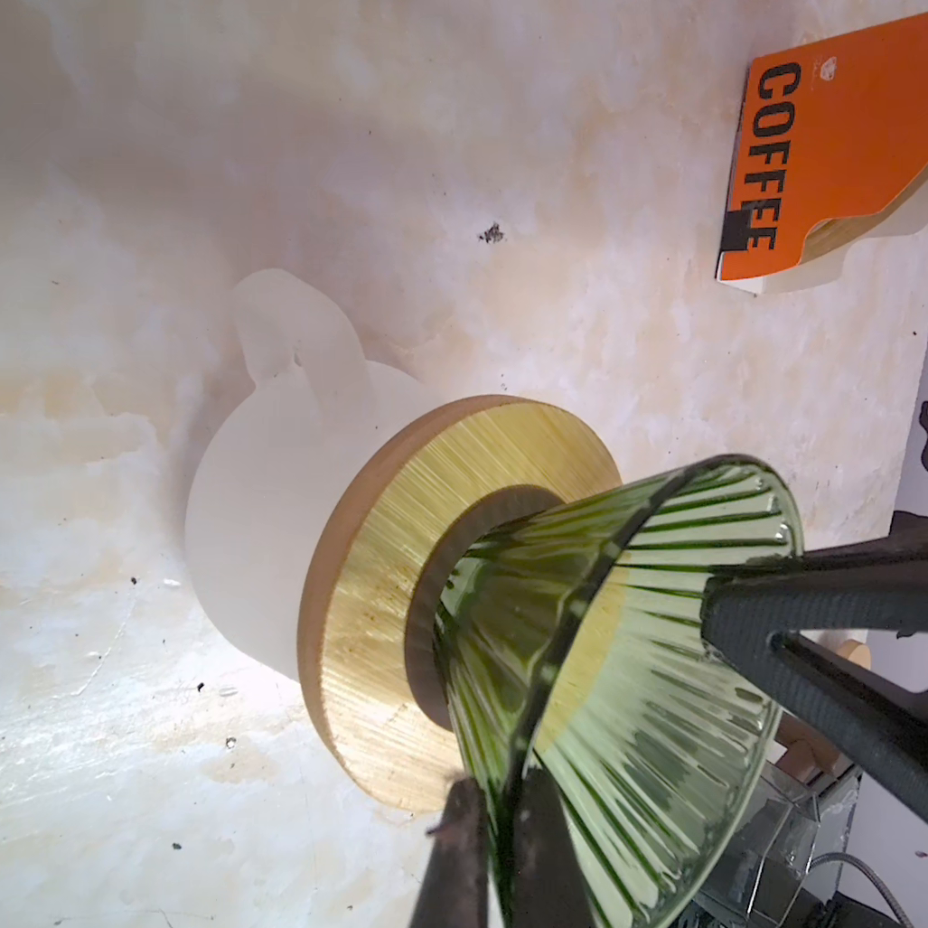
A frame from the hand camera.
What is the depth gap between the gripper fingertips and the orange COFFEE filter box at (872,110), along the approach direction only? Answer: 10.6 inches
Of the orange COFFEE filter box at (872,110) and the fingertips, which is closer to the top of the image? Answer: The orange COFFEE filter box at (872,110)
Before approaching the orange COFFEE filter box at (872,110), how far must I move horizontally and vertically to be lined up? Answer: Right by 7.3 inches, up by 4.0 inches
